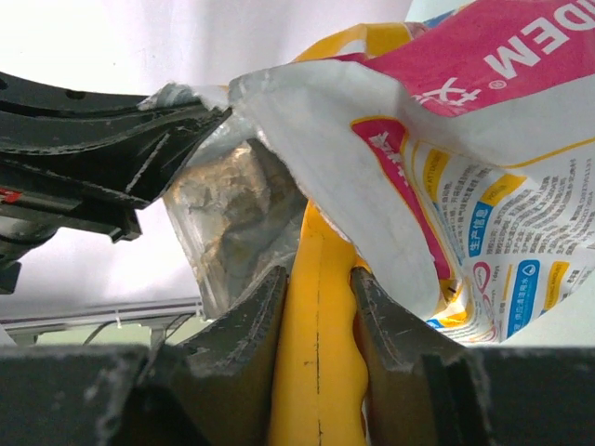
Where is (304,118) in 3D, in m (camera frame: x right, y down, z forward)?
(0.003, -0.036, 0.140)

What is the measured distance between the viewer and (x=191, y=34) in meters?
0.510

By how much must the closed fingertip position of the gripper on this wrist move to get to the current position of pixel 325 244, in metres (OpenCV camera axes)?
(0.002, -0.010, -0.009)

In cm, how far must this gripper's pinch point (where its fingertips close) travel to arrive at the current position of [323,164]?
4.0

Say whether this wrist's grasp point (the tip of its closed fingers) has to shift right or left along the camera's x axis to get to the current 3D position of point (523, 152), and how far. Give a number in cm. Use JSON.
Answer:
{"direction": "right", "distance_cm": 8.4}

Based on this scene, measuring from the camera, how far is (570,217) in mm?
188

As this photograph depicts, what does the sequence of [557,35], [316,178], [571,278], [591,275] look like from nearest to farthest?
[316,178]
[557,35]
[571,278]
[591,275]

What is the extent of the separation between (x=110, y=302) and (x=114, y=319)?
3.8cm

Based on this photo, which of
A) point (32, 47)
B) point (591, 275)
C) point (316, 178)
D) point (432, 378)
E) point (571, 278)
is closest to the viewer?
point (432, 378)

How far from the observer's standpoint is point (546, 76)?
171 millimetres

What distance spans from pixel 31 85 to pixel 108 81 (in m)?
0.350

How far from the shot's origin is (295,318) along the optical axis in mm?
106

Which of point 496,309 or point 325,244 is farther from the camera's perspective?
point 496,309

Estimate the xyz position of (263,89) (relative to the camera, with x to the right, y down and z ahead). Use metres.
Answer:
(-0.011, -0.045, 0.137)

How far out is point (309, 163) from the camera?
0.136m

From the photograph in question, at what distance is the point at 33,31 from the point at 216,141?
0.361 metres

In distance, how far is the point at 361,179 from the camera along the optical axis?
0.470 ft

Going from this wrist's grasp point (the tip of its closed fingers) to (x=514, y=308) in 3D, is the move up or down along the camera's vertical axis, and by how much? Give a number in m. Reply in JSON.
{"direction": "down", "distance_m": 0.033}

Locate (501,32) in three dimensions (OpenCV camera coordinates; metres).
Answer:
(0.105, -0.098, 0.198)

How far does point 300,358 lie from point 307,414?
0.049 ft

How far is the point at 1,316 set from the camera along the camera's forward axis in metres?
0.776

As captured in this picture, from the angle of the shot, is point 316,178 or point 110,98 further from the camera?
point 110,98

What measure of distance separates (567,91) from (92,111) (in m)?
0.230

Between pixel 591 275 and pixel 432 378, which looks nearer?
pixel 432 378

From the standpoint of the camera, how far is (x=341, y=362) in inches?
3.69

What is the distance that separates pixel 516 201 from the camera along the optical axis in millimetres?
186

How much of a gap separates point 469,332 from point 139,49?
1.631 ft
